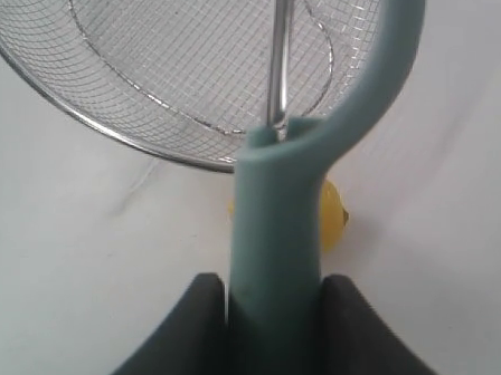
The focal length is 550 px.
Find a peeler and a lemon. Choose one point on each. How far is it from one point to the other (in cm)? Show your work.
Peeler: pixel (276, 229), depth ~ 10.4 cm
Lemon: pixel (333, 213), depth ~ 30.5 cm
Gap across the image ~ 3.6 cm
Depth gap = 30.5 - 10.4 = 20.1 cm
Total distance = sqrt(gap across the image**2 + depth gap**2) = sqrt(3.6**2 + 20.1**2) = 20.4 cm
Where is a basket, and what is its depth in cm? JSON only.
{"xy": [47, 95], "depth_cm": 31.0}
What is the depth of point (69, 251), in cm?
35.4
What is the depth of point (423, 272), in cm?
33.2
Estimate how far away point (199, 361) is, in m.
0.085
